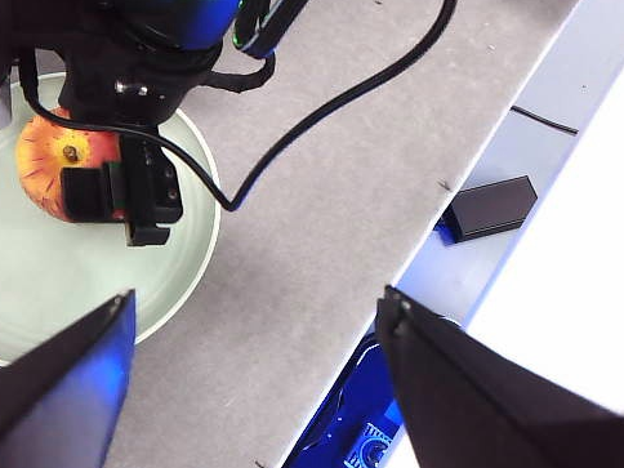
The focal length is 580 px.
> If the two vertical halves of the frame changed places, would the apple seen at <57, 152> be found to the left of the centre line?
No
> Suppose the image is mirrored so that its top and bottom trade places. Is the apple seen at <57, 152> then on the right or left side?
Left
